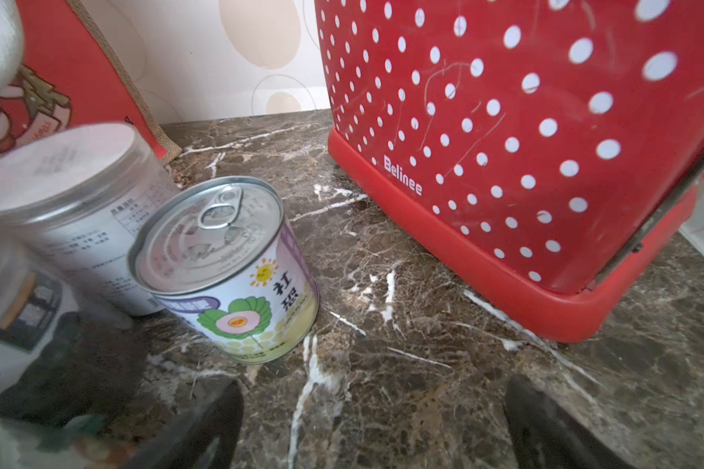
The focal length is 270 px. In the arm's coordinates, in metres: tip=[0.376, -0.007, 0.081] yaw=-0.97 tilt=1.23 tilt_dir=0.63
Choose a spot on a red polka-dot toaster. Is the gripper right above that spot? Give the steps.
Red polka-dot toaster: at (531, 145)
Spot straight below the gripper: (383, 435)
Gap right in the picture: about 0.067 m
Gap up in the picture: about 0.073 m
Picture right, in the arm's axes = (cos(yaw), sin(yaw)) = (cos(-0.97), sin(-0.97)) = (0.565, -0.825)
Picture up, in the arm's axes = (-sin(yaw), cos(yaw)) = (0.825, 0.565)
Move = gap right * picture right + gap up * picture up = 0.067 * (0.565, -0.825) + 0.073 * (0.825, 0.565) = (0.098, -0.014) m
New position = tip + move = (0.376, -0.007) + (0.098, -0.014) = (0.474, -0.021) m
Length of the move = sqrt(0.098^2 + (-0.014)^2) = 0.099 m
Lined up (within 0.02 m)? 0.099 >= 0.02, so no
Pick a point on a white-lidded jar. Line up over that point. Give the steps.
White-lidded jar: at (72, 186)
Spot straight below the gripper: (383, 435)
Gap right in the picture: about -0.150 m
Gap up in the picture: about 0.080 m
Picture right, in the arm's axes = (cos(yaw), sin(yaw)) = (cos(-0.97), sin(-0.97)) = (0.565, -0.825)
Picture up, in the arm's axes = (-sin(yaw), cos(yaw)) = (0.825, 0.565)
Move = gap right * picture right + gap up * picture up = -0.150 * (0.565, -0.825) + 0.080 * (0.825, 0.565) = (-0.019, 0.169) m
New position = tip + move = (0.376, -0.007) + (-0.019, 0.169) = (0.357, 0.162) m
Length of the move = sqrt((-0.019)^2 + 0.169^2) = 0.170 m
Lined up before moving (within 0.02 m)? 0.170 >= 0.02, so no
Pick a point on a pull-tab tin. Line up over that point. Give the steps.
Pull-tab tin: at (227, 266)
Spot straight below the gripper: (383, 435)
Gap right in the picture: about -0.066 m
Gap up in the picture: about 0.045 m
Picture right, in the arm's axes = (cos(yaw), sin(yaw)) = (cos(-0.97), sin(-0.97)) = (0.565, -0.825)
Picture up, in the arm's axes = (-sin(yaw), cos(yaw)) = (0.825, 0.565)
Move = gap right * picture right + gap up * picture up = -0.066 * (0.565, -0.825) + 0.045 * (0.825, 0.565) = (0.000, 0.080) m
New position = tip + move = (0.376, -0.007) + (0.000, 0.080) = (0.376, 0.073) m
Length of the move = sqrt(0.000^2 + 0.080^2) = 0.080 m
Lined up before moving (within 0.02 m)? 0.080 >= 0.02, so no
